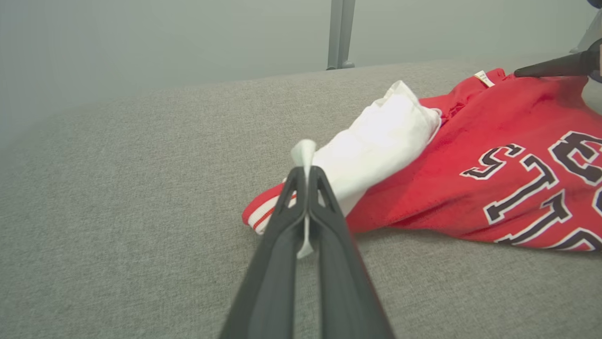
depth to the surface at (562, 253) (meters) = 0.179
depth to the grey post at (342, 23) (meters) = 0.664
depth to the surface at (106, 136) (meters) = 0.273
depth to the surface at (196, 9) (meters) = 0.550
depth to the surface at (339, 64) (meters) = 0.734
depth to the surface at (172, 112) (meters) = 0.304
the surface at (441, 51) to the grey post at (342, 23) dist (meters) = 0.358
